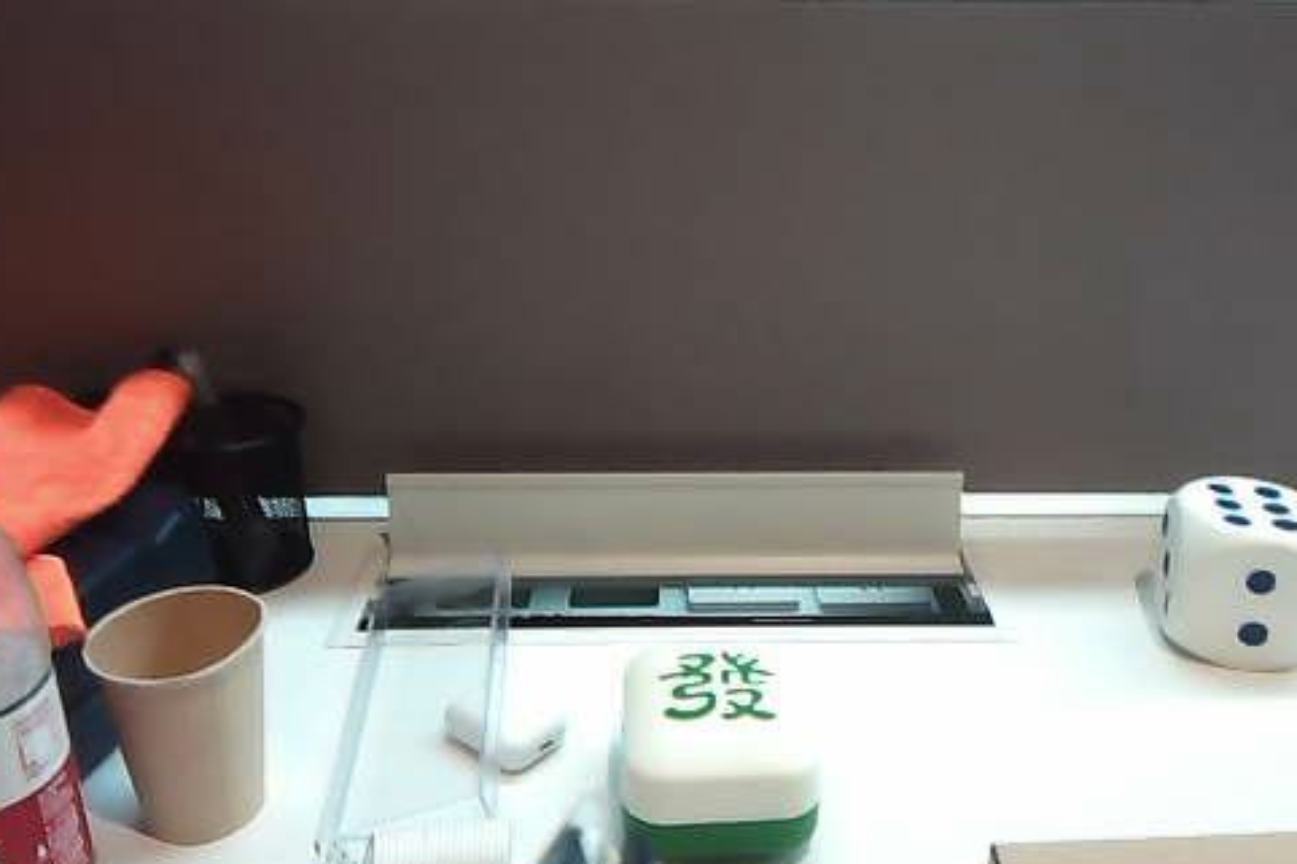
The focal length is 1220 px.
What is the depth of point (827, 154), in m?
0.722
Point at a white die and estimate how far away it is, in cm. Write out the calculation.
Pixel: (1247, 569)
Endpoints: (1247, 477), (1247, 668)
Apparent size = 668 − 477 = 191 px
Actual size ≈ 10.7 cm
Depth = focal length × actual size / apparent size = 1220 × 10.7 / 191 = 68.3 cm
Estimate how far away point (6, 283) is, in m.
0.735
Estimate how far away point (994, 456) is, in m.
0.806
